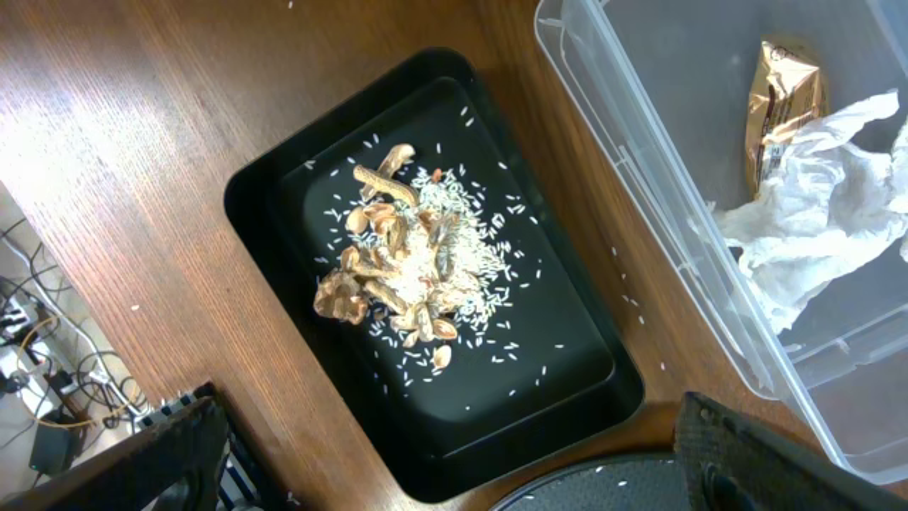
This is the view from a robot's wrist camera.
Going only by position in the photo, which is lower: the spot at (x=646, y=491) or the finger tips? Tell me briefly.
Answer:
In the photo, the spot at (x=646, y=491) appears lower than the finger tips.
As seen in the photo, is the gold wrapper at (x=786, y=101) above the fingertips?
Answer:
Yes.
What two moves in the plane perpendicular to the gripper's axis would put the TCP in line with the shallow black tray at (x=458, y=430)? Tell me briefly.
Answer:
Shift 3 mm to the right and 211 mm down.
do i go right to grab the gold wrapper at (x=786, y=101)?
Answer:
yes
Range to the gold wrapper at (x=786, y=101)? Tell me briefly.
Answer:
I'd say 270 mm.
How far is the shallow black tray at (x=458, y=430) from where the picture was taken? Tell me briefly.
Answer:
I'd estimate 363 mm.
